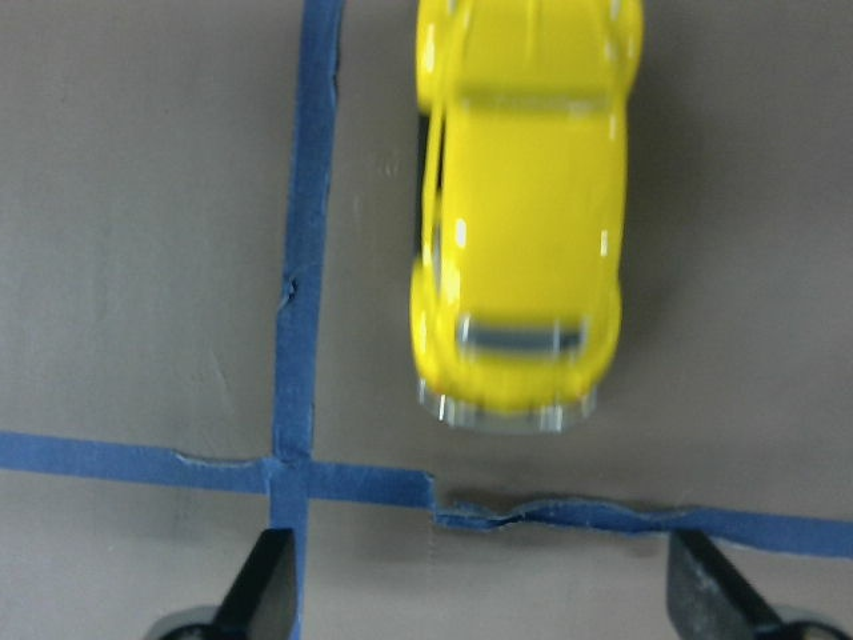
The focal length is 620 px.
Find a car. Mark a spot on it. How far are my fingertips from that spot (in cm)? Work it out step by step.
Where the fingertips would meet: at (477, 543), depth ~ 16.0 cm
Car: at (523, 215), depth ~ 12.2 cm
Forward = object depth - fingertip depth = 12.2 - 16.0 = -3.8 cm
Right of the fingertips ~ 0.6 cm
Down from the fingertips ~ -7.9 cm
Distance = sqrt(forward**2 + right**2 + down**2) = sqrt((-3.8)**2 + 0.6**2 + (-7.9)**2) = 8.8 cm
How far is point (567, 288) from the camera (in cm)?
12.3
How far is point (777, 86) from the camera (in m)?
0.15
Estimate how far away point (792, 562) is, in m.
0.17
